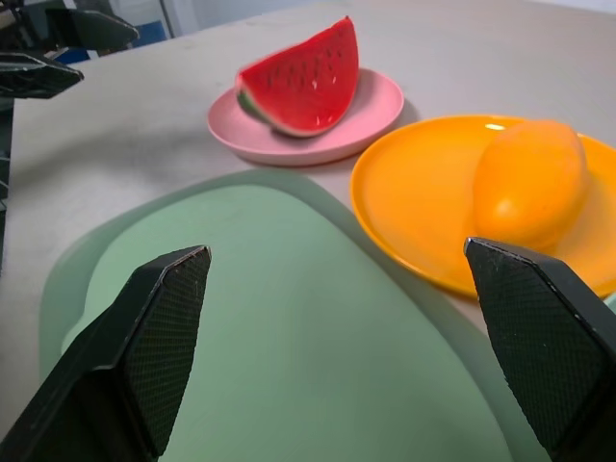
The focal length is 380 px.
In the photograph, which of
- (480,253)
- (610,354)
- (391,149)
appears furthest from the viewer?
(391,149)

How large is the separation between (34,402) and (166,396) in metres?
0.022

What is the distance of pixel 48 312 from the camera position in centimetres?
24.0

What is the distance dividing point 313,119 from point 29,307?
262 mm

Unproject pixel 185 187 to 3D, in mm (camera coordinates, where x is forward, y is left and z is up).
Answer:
(326, 101, 37)

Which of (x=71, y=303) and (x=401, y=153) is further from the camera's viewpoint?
(x=401, y=153)

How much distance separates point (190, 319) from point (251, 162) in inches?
10.69

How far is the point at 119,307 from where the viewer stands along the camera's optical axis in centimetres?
6.6

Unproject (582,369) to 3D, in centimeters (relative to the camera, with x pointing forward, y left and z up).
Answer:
(6.1, -4.5, -2.2)

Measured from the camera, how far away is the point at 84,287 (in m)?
0.251

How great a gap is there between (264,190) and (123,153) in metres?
0.180

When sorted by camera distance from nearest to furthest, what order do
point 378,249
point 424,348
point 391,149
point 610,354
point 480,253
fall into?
point 610,354 → point 480,253 → point 424,348 → point 378,249 → point 391,149

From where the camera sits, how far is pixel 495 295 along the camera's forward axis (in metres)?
0.087

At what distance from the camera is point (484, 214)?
0.711 ft

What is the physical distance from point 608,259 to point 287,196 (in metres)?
0.205

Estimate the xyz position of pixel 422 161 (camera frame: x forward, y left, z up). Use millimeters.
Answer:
(302, -95, 55)

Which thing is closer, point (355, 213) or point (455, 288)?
point (455, 288)

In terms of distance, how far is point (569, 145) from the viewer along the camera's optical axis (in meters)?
0.211

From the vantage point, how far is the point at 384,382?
7.00 inches

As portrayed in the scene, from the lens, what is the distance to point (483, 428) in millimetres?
157

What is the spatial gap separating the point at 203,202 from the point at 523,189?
0.221 meters

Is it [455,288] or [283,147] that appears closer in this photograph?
[455,288]

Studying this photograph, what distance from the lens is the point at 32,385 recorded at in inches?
7.97
